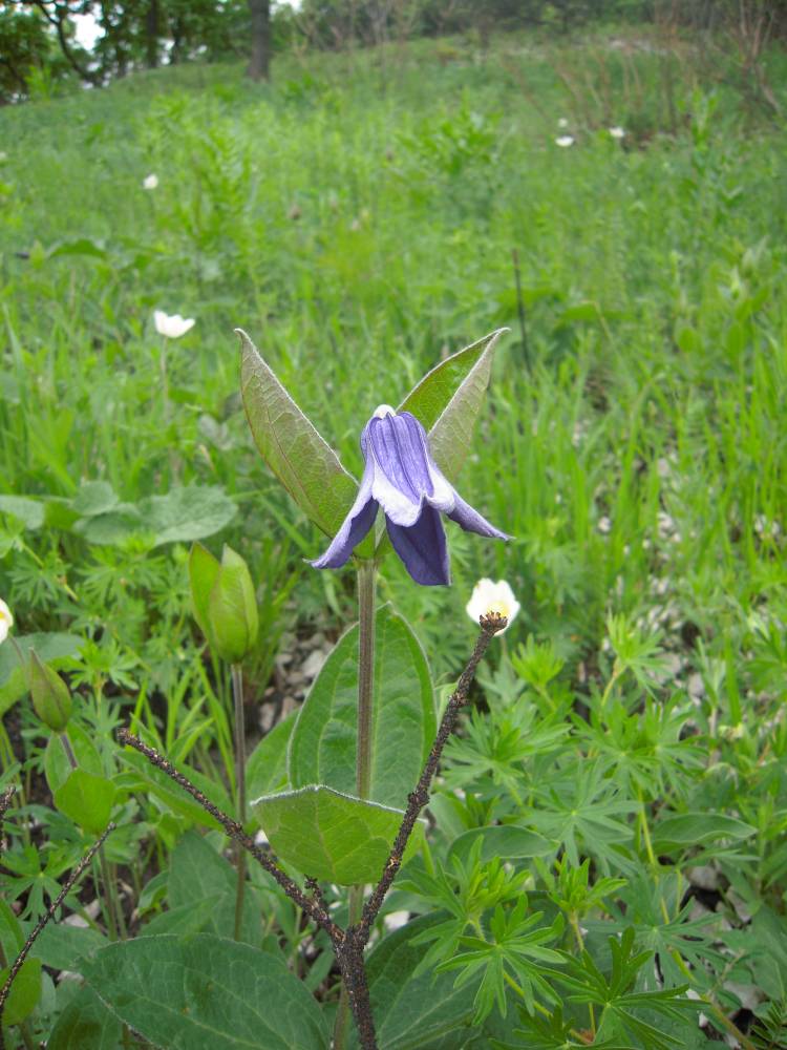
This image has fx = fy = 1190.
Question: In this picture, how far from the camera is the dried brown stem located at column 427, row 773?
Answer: The camera is 364 millimeters from the dried brown stem located at column 427, row 773.

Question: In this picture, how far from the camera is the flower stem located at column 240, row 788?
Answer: The camera is 488 millimeters from the flower stem located at column 240, row 788.

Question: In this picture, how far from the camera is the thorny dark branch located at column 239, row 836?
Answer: The camera is 391 millimeters from the thorny dark branch located at column 239, row 836.

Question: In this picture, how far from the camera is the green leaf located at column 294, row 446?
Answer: The camera is 388 millimeters from the green leaf located at column 294, row 446.

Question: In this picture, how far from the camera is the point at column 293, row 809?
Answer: The camera is 391 millimeters from the point at column 293, row 809.

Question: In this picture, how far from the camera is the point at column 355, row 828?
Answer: The camera is 400 millimeters from the point at column 355, row 828.

